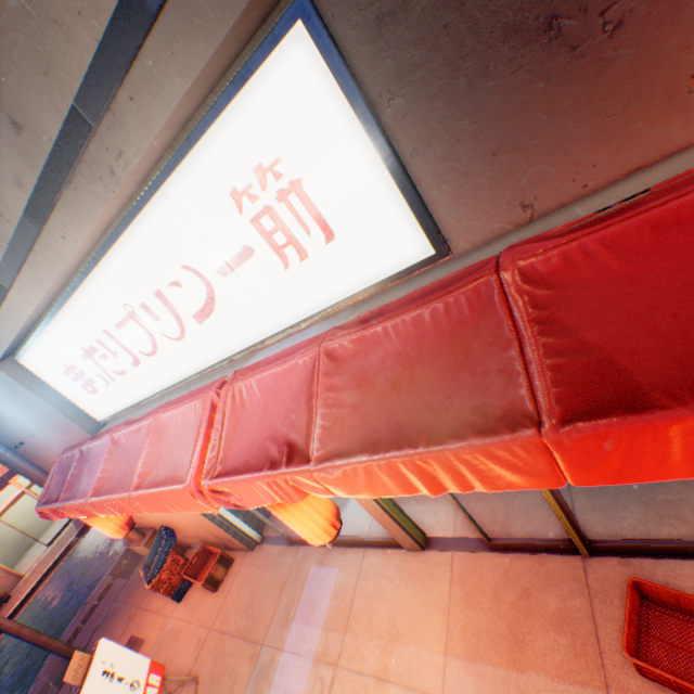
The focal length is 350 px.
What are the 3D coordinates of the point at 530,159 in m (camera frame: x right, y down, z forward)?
(0.97, -0.99, 1.83)

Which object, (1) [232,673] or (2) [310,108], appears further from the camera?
(1) [232,673]

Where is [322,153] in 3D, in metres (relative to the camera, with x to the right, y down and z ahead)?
(-0.15, -1.15, 2.06)

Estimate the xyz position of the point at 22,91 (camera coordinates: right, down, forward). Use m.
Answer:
(-1.99, -1.57, 2.13)

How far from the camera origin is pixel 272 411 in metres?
2.77

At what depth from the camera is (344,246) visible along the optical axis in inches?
94.7

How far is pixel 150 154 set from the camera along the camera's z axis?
2.23 metres

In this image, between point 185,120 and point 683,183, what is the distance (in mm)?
2626

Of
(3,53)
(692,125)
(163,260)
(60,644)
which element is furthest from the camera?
(60,644)

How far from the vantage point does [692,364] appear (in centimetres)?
122

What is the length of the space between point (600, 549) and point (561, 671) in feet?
4.05

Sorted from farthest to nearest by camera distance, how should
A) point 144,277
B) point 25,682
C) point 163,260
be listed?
point 25,682 > point 144,277 > point 163,260

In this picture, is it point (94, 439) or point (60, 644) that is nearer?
point (94, 439)

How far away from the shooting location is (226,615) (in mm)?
6219

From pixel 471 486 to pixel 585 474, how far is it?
19.5 inches

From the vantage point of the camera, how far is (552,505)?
3.40 meters

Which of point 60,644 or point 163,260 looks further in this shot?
point 60,644

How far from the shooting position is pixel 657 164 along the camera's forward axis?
1.68m

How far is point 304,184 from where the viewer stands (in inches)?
87.2

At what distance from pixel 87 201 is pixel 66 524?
18952 millimetres

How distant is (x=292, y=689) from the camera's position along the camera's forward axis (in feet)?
15.1

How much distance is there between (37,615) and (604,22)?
1780cm

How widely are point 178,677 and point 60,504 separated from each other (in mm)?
3337
